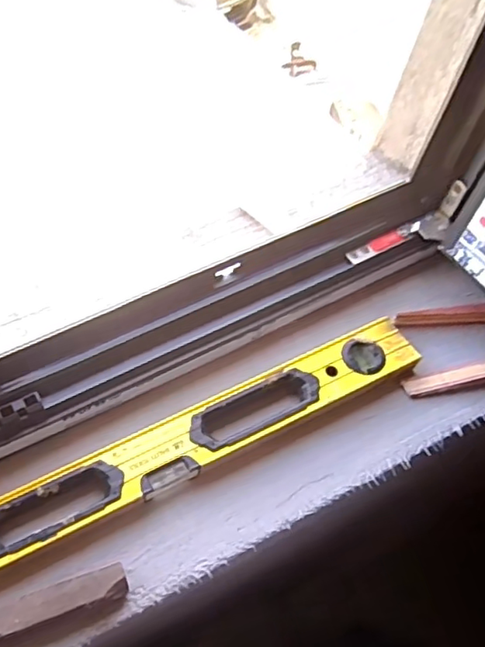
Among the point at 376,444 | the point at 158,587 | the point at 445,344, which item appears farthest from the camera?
the point at 445,344

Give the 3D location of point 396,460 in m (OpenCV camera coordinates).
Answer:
(0.148, 0.136, 0.576)

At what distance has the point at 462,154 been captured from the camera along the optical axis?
26.60 inches

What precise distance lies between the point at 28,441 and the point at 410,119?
1.954ft

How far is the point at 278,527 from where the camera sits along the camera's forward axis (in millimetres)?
517

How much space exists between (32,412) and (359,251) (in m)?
0.390

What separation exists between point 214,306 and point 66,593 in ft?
1.047

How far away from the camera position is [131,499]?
1.619 feet

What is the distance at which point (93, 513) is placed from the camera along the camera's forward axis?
0.479m

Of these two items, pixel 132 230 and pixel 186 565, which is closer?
pixel 186 565

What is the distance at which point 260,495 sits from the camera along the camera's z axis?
0.532 m

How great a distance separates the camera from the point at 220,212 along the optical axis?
29.09 inches

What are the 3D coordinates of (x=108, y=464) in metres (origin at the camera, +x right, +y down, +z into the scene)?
(-0.123, 0.129, 0.509)

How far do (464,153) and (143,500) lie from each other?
0.485 metres

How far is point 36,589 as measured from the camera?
0.443 metres

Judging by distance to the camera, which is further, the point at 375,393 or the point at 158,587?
the point at 375,393

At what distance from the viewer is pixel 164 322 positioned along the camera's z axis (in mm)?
597

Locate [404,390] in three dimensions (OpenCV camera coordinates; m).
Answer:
(0.164, 0.073, 0.622)

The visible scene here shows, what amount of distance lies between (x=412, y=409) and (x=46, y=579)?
1.289 ft

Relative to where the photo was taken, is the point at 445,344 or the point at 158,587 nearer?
the point at 158,587

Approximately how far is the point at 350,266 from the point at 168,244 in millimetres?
211

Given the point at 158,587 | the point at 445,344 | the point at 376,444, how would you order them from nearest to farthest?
1. the point at 158,587
2. the point at 376,444
3. the point at 445,344

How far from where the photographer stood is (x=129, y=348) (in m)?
0.577
